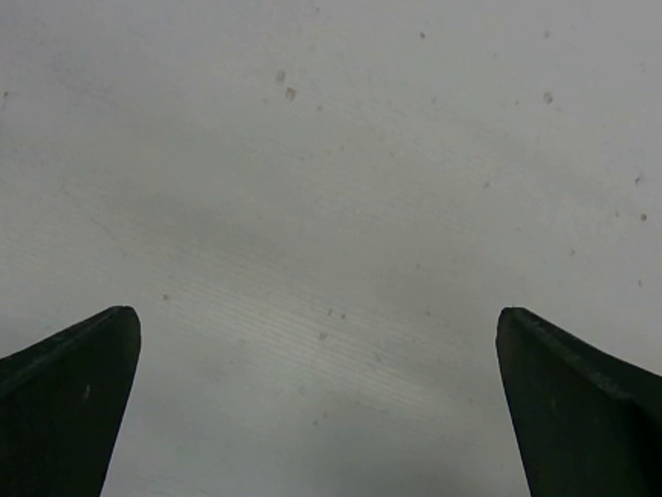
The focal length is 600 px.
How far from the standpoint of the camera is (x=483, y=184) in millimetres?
376

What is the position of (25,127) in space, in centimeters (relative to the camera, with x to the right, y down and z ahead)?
(-14.9, -5.9, 29.2)

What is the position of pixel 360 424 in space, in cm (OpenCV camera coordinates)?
(1.6, 9.6, 32.6)

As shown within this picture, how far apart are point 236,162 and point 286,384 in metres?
0.12

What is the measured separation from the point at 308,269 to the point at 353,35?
0.15m

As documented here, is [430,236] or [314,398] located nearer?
[314,398]

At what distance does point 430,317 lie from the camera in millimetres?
349

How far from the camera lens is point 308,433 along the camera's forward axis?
12.43 inches

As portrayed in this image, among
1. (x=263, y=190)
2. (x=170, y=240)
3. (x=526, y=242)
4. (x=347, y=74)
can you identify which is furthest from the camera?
(x=526, y=242)

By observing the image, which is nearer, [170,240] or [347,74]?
[170,240]

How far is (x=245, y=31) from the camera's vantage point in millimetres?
338

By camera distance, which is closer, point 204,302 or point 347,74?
point 204,302

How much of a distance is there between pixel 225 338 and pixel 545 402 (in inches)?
8.57

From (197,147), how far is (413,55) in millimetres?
150

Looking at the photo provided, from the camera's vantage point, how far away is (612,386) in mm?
90

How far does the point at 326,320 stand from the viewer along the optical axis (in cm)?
32.8

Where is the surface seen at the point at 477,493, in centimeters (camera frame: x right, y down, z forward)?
(8.6, 14.3, 34.4)

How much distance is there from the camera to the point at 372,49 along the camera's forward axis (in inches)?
14.30

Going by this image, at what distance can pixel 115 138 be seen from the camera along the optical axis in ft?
1.00

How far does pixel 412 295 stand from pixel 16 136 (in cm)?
22.4

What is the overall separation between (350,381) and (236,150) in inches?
5.55

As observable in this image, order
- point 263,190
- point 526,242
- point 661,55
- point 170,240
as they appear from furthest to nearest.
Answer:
point 661,55 > point 526,242 > point 263,190 > point 170,240

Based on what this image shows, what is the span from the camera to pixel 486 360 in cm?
35.8
